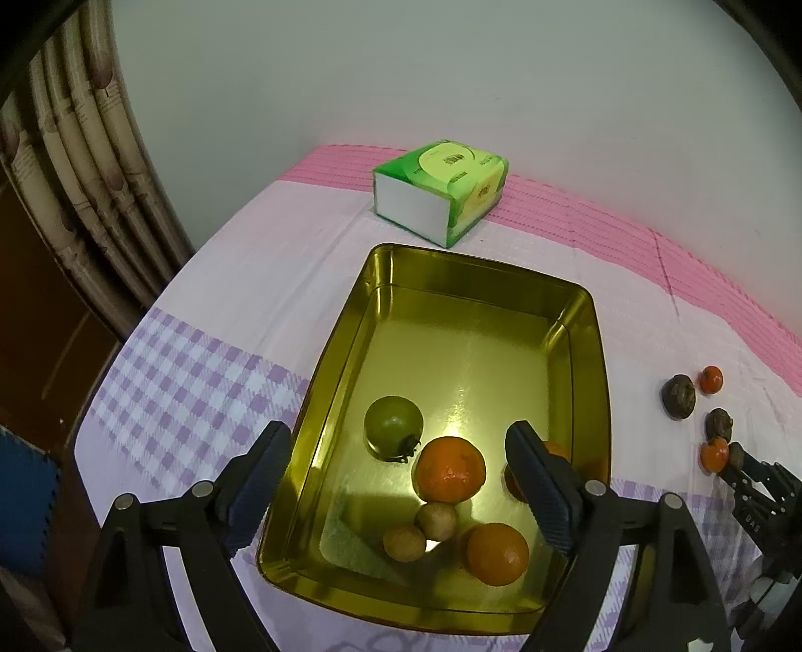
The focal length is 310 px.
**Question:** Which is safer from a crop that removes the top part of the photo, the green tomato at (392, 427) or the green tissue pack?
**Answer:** the green tomato

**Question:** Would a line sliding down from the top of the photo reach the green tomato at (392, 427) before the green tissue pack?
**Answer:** no

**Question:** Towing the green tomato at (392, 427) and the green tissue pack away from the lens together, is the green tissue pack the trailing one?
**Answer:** no

